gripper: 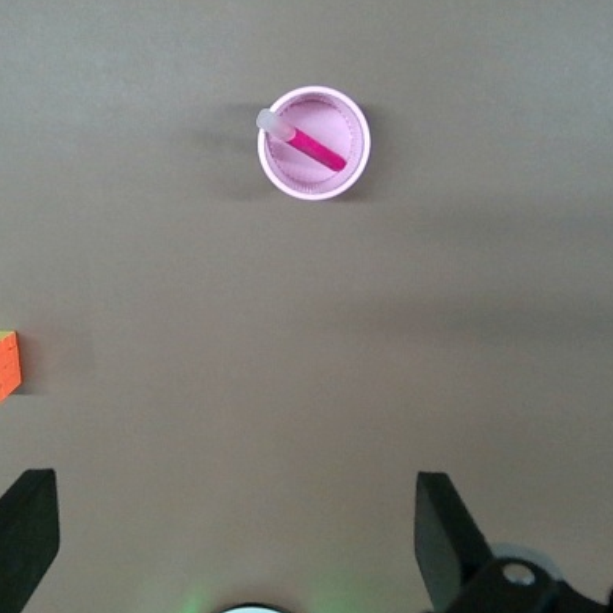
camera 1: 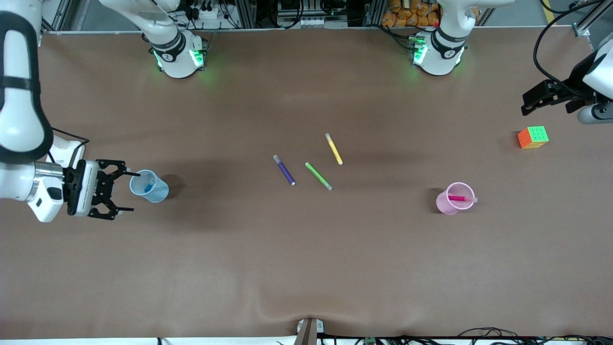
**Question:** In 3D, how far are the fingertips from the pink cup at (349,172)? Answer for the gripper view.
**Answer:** 38.6 cm away.

